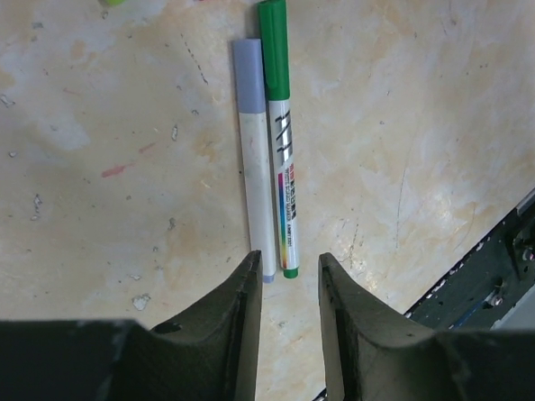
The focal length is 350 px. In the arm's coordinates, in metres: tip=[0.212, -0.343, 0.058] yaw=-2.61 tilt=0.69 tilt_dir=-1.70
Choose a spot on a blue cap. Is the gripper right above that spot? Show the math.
Blue cap: at (248, 63)
Where the gripper would land: (254, 227)
Gap right in the image ≈ -0.003 m
Gap up in the image ≈ 0.080 m
Image right, in the arm's axes = (cos(yaw), sin(yaw)) = (cos(-2.61), sin(-2.61)) = (-0.862, -0.507)
Image up, in the arm's axes = (-sin(yaw), cos(yaw)) = (0.507, -0.862)
Move = gap right * image right + gap up * image up = -0.003 * (-0.862, -0.507) + 0.080 * (0.507, -0.862) = (0.043, -0.067) m
Target = tip + move = (0.212, -0.343) + (0.043, -0.067) = (0.255, -0.410) m
Distance to move = sqrt(0.043^2 + (-0.067)^2) = 0.080 m
Lined up (within 0.02 m)? 0.080 >= 0.02, so no
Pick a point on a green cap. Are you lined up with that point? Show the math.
Green cap: at (278, 60)
Where the gripper would land: (254, 227)
Gap right in the image ≈ 0.010 m
Gap up in the image ≈ 0.081 m
Image right, in the arm's axes = (cos(yaw), sin(yaw)) = (cos(-2.61), sin(-2.61)) = (-0.862, -0.507)
Image up, in the arm's axes = (-sin(yaw), cos(yaw)) = (0.507, -0.862)
Move = gap right * image right + gap up * image up = 0.010 * (-0.862, -0.507) + 0.081 * (0.507, -0.862) = (0.032, -0.075) m
Target = tip + move = (0.212, -0.343) + (0.032, -0.075) = (0.244, -0.418) m
Distance to move = sqrt(0.032^2 + (-0.075)^2) = 0.082 m
Lined up (within 0.02 m)? 0.082 >= 0.02, so no
